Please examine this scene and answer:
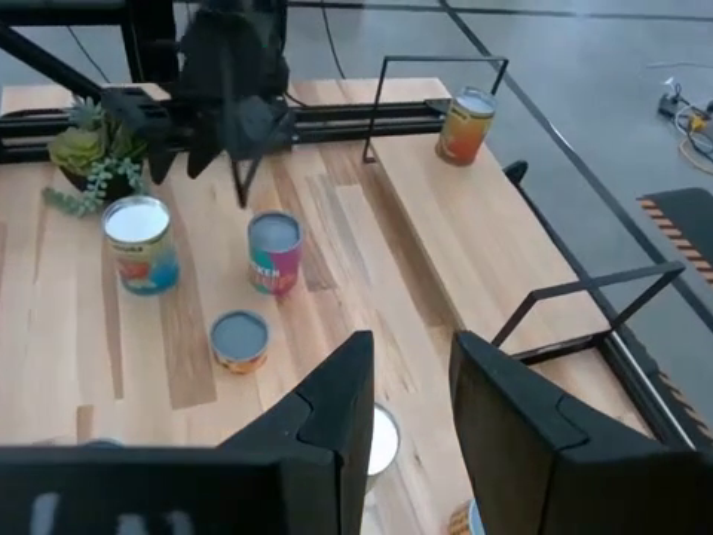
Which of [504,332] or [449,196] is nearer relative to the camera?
[504,332]

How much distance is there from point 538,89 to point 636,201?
0.95 m

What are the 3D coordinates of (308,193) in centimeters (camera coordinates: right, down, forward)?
(-7.3, -11.2, 73.7)

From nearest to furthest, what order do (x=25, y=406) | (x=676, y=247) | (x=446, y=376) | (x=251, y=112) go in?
(x=251, y=112)
(x=25, y=406)
(x=446, y=376)
(x=676, y=247)

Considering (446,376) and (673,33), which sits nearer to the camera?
(446,376)

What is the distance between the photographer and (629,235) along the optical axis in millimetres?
2160

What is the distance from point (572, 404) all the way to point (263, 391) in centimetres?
49.8

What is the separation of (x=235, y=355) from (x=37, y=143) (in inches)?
17.89

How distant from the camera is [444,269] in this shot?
0.63m

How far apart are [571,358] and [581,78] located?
2.99 m

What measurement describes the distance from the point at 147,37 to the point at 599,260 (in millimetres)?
1854

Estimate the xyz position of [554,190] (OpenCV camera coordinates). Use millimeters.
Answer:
(954, -367, 2274)

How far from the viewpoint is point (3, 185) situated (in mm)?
654

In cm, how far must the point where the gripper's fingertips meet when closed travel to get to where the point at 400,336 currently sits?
50.6

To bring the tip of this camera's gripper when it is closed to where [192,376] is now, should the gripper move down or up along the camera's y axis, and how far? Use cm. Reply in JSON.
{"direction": "down", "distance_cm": 10.1}

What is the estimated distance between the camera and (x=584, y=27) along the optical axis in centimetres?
352.7

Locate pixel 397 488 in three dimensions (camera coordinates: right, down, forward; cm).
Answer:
(4.3, 22.8, 49.4)

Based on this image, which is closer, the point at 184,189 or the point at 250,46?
the point at 250,46

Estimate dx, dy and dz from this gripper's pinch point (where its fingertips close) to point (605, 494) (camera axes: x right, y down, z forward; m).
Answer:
(0.011, 0.004, -0.061)

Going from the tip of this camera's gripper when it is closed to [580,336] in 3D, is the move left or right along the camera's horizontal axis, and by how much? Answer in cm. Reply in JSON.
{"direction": "right", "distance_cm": 26.9}

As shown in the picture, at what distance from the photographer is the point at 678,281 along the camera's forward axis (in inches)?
79.48

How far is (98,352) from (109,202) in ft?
0.76

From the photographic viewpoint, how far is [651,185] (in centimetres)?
243.3

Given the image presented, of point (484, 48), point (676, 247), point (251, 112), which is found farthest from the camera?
point (484, 48)

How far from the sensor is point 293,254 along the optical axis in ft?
1.87

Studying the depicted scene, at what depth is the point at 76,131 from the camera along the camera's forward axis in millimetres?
624

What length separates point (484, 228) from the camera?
687 mm
